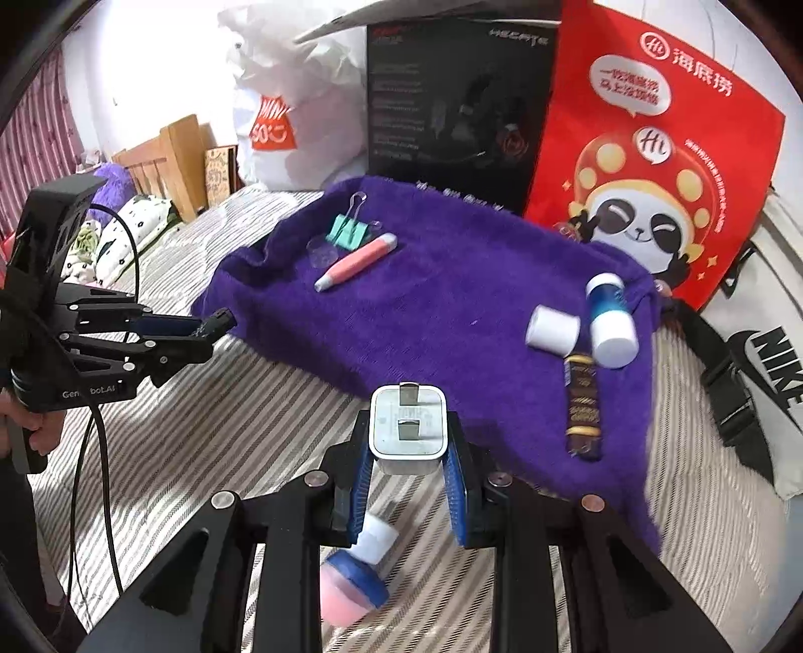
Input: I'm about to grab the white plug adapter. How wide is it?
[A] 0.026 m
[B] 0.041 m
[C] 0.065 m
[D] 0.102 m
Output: A
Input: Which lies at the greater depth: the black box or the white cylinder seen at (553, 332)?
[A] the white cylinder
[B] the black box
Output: B
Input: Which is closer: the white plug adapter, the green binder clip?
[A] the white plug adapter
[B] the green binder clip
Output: A
